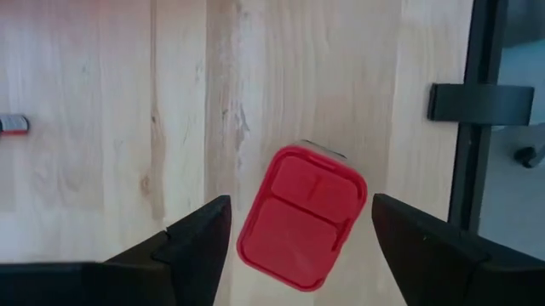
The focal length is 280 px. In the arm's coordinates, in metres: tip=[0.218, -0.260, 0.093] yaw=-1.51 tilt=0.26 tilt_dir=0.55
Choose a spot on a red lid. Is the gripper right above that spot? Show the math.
Red lid: at (302, 216)
Spot straight below the gripper: (301, 193)
Gap right in the picture ~ 0.001 m
Gap up in the picture ~ -0.011 m
Picture right, in the arm's axes = (cos(yaw), sin(yaw)) = (cos(-1.51), sin(-1.51)) = (0.061, -0.998)
Picture up, in the arm's axes = (-sin(yaw), cos(yaw)) = (0.998, 0.061)
Move = gap right * picture right + gap up * picture up = 0.001 * (0.061, -0.998) + (-0.011) * (0.998, 0.061) = (-0.011, -0.002) m
Target = tip + move = (0.218, -0.260) + (-0.011, -0.002) = (0.207, -0.262) m
Length of the move = sqrt((-0.011)**2 + (-0.002)**2) = 0.011 m
Lined up (within 0.02 m)? 0.011 < 0.02, so yes
